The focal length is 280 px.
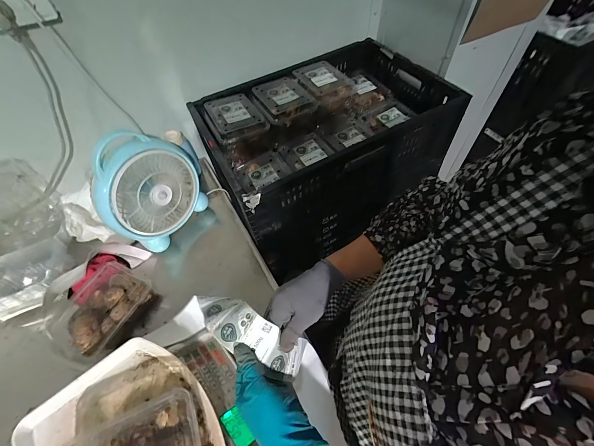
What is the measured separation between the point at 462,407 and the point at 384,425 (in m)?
0.082

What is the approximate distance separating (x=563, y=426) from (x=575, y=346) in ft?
0.130

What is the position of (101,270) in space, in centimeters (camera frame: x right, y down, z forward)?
(-40.7, 9.9, 58.8)

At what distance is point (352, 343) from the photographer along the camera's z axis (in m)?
0.358

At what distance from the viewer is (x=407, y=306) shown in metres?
0.246

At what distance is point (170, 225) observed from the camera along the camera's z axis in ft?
2.266

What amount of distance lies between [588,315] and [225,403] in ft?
1.563

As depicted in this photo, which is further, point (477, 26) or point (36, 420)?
point (477, 26)

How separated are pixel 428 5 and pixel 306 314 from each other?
2.769 ft

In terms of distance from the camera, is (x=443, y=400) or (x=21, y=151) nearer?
(x=443, y=400)

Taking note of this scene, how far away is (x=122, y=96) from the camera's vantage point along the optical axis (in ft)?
2.160

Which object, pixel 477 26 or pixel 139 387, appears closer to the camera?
pixel 139 387

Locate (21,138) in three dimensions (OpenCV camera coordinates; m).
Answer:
(-0.592, -0.181, 0.608)

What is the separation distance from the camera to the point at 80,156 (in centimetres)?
69.5

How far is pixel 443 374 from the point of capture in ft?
0.680

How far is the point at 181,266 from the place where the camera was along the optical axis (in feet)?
2.376

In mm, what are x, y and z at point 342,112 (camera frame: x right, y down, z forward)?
(125, -304, 779)

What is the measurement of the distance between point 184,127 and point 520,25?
0.878 m

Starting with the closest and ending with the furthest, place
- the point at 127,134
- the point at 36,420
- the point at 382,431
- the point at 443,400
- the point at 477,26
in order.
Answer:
1. the point at 443,400
2. the point at 382,431
3. the point at 36,420
4. the point at 127,134
5. the point at 477,26

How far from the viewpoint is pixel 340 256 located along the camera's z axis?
437mm

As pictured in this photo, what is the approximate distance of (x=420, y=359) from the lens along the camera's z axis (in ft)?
0.701

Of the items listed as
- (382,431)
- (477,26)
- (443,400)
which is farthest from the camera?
(477,26)

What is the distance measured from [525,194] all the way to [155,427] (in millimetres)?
472
